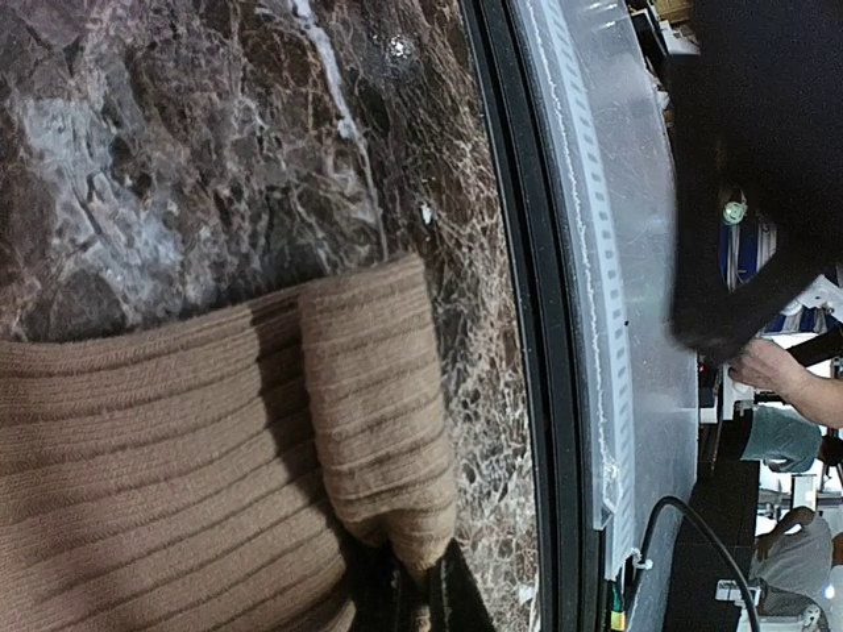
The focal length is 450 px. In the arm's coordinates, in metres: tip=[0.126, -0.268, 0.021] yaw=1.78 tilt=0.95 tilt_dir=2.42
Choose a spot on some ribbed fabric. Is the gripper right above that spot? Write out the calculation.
Ribbed fabric: pixel (167, 506)
Where the gripper would land: (386, 545)
Offset right in the image ~ -0.053 m
Offset up in the image ~ 0.023 m
Image right, in the arm's axes = (cos(yaw), sin(yaw)) = (cos(1.78), sin(1.78)) = (-0.208, 0.978)
Image up, in the arm's axes = (-sin(yaw), cos(yaw)) = (-0.978, -0.208)
Move = offset right * image right + offset up * image up = -0.053 * (-0.208, 0.978) + 0.023 * (-0.978, -0.208) = (-0.011, -0.057) m
Target = tip + move = (0.126, -0.268) + (-0.011, -0.057) = (0.115, -0.325) m
Distance to move = sqrt((-0.011)**2 + (-0.057)**2) = 0.058 m
Lined up (within 0.02 m)? 0.058 >= 0.02, so no
